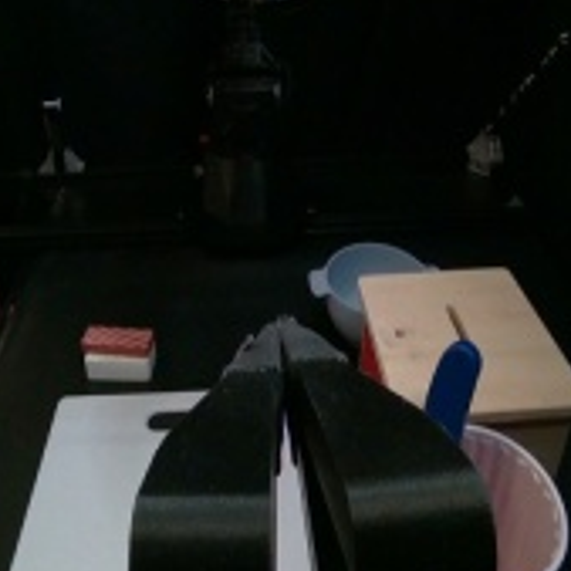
Q1. Estimate the camera's range to point [116, 35]. Use cm. Answer in a sentence.
A1. From where the picture was taken, point [116, 35] is about 83 centimetres away.

Q2. Let me check the distance from point [163, 201] to point [430, 224]. Use cm. Answer in a sentence.
A2. Between point [163, 201] and point [430, 224], the distance is 43 centimetres.

Q3. Give the depth of point [528, 339] relative to the camera. Use cm. Answer in a sentence.
A3. Relative to the camera, point [528, 339] sits at a depth of 46 centimetres.

Q4. Quick one: depth of point [113, 130]? Use cm. Answer in a sentence.
A4. The distance between the camera and point [113, 130] comes out to 90 centimetres.

Q5. Less than 200 centimetres from the camera: is that where point [562, 76] is?
A5. Yes.

Q6. So how far away from us is point [79, 86] in this picture? Use cm. Answer in a sentence.
A6. The range from the camera to point [79, 86] is 86 centimetres.

